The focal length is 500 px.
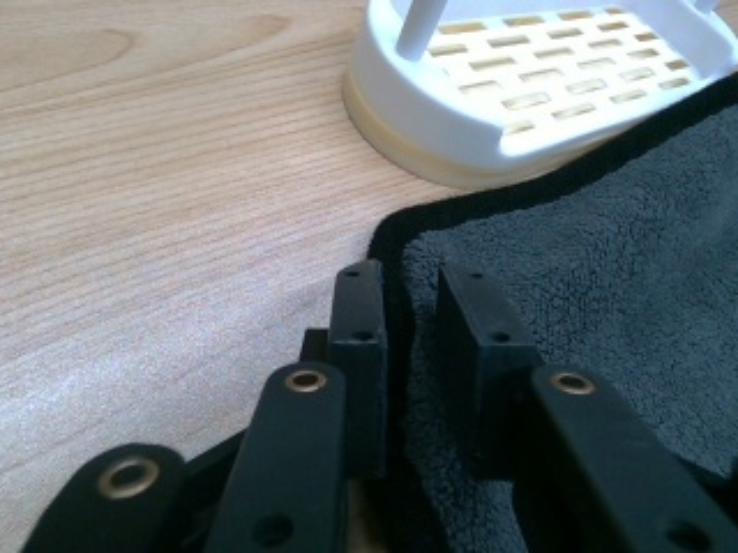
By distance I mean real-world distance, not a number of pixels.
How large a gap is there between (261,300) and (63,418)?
0.04 meters

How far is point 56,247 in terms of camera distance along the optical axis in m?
0.10

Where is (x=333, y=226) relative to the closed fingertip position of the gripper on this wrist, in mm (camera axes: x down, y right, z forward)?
(-15, -17, 16)

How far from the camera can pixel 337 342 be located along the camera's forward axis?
7.4 centimetres

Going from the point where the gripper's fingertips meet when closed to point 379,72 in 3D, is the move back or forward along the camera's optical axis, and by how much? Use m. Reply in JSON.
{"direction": "forward", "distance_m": 0.020}

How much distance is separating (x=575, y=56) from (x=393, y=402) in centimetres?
15.7

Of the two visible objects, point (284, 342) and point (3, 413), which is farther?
point (284, 342)

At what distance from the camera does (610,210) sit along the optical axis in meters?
0.14

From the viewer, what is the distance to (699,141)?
17.8cm

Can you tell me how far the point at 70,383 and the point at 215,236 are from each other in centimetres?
4.3

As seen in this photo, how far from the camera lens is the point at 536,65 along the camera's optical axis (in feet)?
0.57

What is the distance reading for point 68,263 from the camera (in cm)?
10.3

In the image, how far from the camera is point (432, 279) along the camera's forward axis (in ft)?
0.35

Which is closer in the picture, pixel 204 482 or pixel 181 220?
pixel 204 482

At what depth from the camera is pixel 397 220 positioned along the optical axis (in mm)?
121

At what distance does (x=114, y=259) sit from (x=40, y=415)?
0.113ft

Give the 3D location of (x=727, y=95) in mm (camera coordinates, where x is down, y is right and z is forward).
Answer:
(-72, 142, 200)

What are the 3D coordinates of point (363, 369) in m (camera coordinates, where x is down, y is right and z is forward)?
(0.014, -0.001, 0.074)

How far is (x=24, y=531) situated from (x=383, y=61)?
0.405 feet

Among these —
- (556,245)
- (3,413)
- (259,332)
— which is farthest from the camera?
(556,245)

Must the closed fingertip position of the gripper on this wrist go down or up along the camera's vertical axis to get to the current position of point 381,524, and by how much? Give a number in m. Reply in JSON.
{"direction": "down", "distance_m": 0.039}

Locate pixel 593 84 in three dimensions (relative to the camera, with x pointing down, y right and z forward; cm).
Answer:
(-6.8, 7.9, 17.8)

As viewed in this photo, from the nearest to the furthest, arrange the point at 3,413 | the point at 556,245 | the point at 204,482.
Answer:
the point at 204,482 → the point at 3,413 → the point at 556,245

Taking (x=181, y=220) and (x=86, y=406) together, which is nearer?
(x=86, y=406)

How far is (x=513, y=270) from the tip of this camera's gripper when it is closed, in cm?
2.6

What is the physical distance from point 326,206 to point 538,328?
2.37 inches

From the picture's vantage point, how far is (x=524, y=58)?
0.17 meters
